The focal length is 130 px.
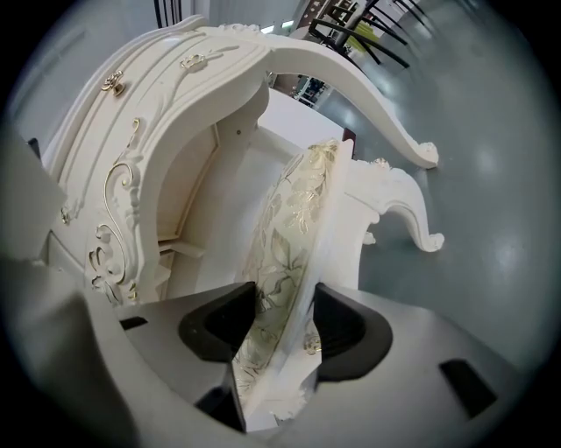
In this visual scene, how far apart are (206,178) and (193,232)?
184 millimetres

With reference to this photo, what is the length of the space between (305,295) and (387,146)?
0.773 m

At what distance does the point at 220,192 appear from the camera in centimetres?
42.2

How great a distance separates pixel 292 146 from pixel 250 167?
0.666 feet

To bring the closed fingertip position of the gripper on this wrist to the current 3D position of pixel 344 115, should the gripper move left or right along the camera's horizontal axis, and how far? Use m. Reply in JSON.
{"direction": "right", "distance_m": 0.562}

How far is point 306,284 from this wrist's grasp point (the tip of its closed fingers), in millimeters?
37

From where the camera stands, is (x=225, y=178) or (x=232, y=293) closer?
(x=232, y=293)

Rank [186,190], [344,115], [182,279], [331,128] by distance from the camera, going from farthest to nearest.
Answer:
[344,115] → [331,128] → [182,279] → [186,190]

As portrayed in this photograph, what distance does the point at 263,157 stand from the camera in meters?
0.483

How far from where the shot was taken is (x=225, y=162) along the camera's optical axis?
412 mm

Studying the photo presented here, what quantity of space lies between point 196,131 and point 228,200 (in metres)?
0.330

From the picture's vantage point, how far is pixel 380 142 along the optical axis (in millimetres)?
546

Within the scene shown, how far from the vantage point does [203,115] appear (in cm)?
10.5

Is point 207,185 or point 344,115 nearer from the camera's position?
point 207,185

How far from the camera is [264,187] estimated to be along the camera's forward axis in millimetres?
490

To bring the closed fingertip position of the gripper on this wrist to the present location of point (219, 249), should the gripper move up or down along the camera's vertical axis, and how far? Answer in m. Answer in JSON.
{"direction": "down", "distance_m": 0.045}

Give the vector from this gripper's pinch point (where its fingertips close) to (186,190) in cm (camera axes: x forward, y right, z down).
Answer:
(20.2, -25.6, -13.7)

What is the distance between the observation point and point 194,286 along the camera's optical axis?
38.1cm

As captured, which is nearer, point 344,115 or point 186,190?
point 186,190

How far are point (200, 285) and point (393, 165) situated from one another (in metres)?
0.902

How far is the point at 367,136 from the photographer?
0.648m

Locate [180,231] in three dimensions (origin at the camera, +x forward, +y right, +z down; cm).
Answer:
(33.4, -30.5, 3.1)

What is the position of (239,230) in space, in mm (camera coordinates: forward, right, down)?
(449, -152, 33)

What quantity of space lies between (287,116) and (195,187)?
1.751ft

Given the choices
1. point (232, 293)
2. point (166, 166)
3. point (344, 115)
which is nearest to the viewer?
point (232, 293)

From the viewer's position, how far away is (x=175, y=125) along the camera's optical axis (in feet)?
0.287

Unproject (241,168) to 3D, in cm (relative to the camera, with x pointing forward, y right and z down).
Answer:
(45.1, -15.2, -19.2)
